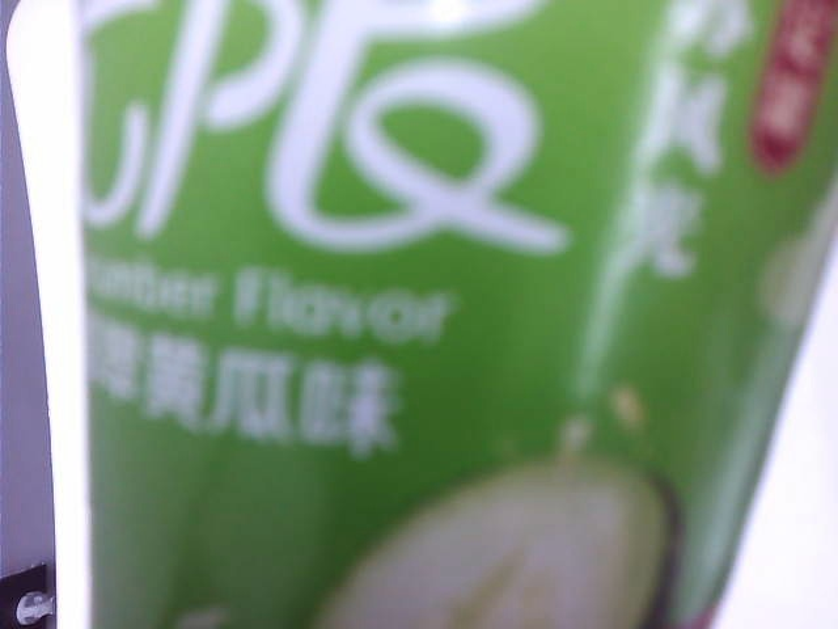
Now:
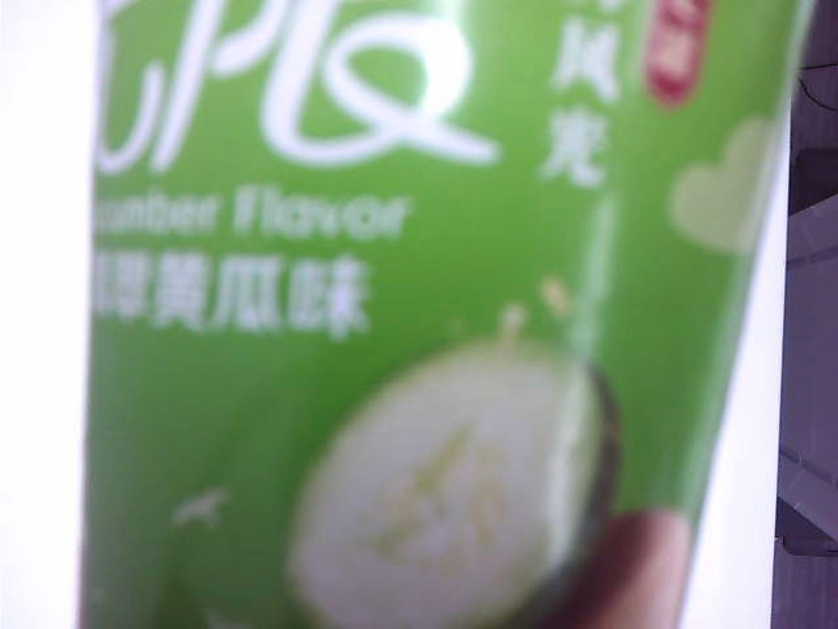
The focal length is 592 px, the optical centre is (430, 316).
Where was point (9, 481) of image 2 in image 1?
out of view
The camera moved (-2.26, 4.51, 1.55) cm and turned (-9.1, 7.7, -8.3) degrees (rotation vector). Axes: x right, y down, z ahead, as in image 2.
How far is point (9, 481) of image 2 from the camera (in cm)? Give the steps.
In image 1: out of view, so can't triangulate
Estimated depth ≈ 32.3 cm
